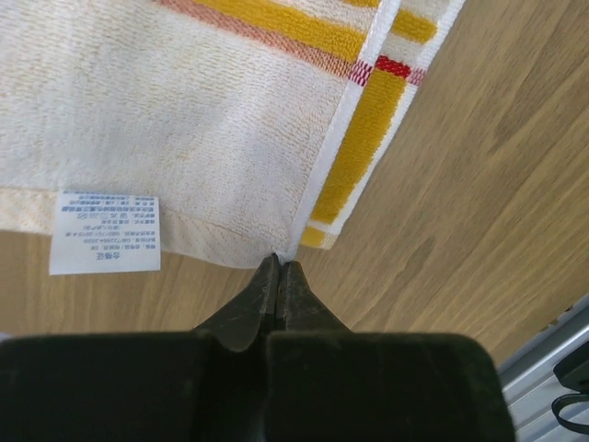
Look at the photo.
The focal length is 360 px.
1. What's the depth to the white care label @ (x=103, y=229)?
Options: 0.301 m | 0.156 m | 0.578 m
0.156 m
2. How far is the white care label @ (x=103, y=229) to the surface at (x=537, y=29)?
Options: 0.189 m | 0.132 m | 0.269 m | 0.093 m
0.189 m
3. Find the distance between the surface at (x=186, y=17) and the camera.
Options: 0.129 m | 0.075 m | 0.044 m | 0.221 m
0.129 m
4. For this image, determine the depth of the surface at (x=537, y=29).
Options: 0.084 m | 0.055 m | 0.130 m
0.130 m
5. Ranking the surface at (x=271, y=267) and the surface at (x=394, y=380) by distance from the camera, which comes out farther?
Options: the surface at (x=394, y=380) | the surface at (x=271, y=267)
the surface at (x=271, y=267)
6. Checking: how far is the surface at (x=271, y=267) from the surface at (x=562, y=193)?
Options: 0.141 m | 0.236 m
0.141 m
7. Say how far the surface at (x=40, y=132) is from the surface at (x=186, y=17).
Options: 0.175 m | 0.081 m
0.081 m
